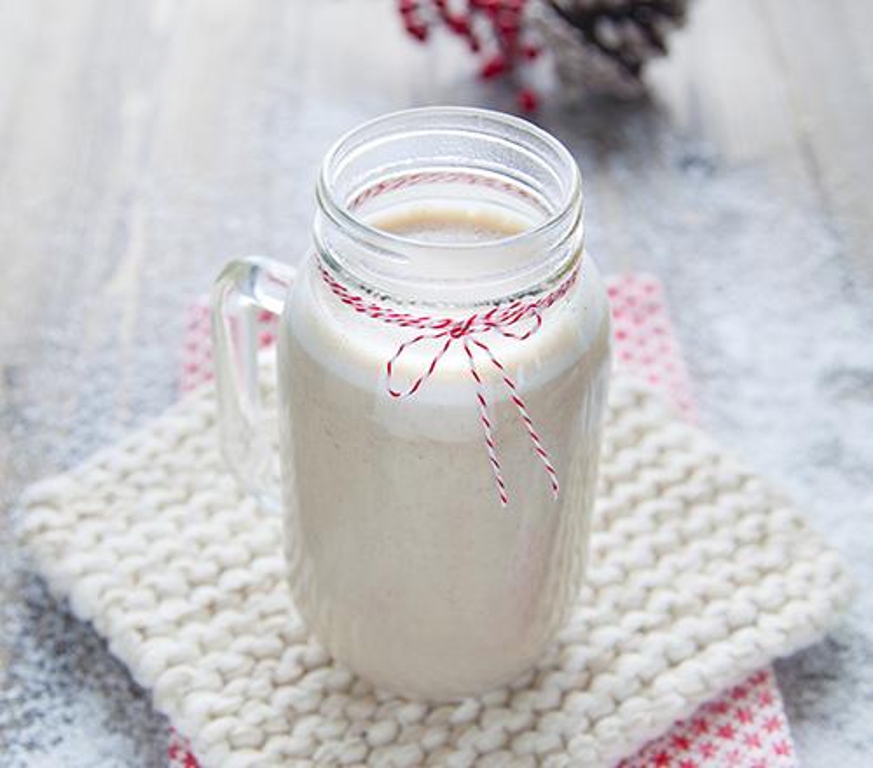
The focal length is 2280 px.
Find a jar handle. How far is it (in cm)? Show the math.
Pixel: (243, 370)
Edges: (245, 259), (264, 507)
Apparent size = √((264 − 245)² + (507 − 259)²) = 249 px
Actual size ≈ 6.7 cm
Distance = focal length × actual size ÷ apparent size = 2280 × 6.7 ÷ 249 = 61.3 cm
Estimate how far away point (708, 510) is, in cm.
66.4
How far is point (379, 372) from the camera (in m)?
0.541
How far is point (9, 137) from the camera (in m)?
0.843
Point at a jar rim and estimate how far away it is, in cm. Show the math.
Pixel: (447, 156)
Edges: (318, 201), (580, 208)
Apparent size = √((580 − 318)² + (208 − 201)²) = 262 px
Actual size ≈ 6.4 cm
Distance = focal length × actual size ÷ apparent size = 2280 × 6.4 ÷ 262 = 55.7 cm
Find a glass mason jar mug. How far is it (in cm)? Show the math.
Pixel: (428, 397)
Edges: (423, 695), (439, 109)
Apparent size = √((439 − 423)² + (695 − 109)²) = 586 px
Actual size ≈ 14.6 cm
Distance = focal length × actual size ÷ apparent size = 2280 × 14.6 ÷ 586 = 56.8 cm
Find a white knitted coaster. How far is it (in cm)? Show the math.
Pixel: (302, 706)
Edges: (51, 587), (840, 608)
Apparent size = √((840 − 51)² + (608 − 587)²) = 789 px
Actual size ≈ 22.0 cm
Distance = focal length × actual size ÷ apparent size = 2280 × 22.0 ÷ 789 = 63.6 cm
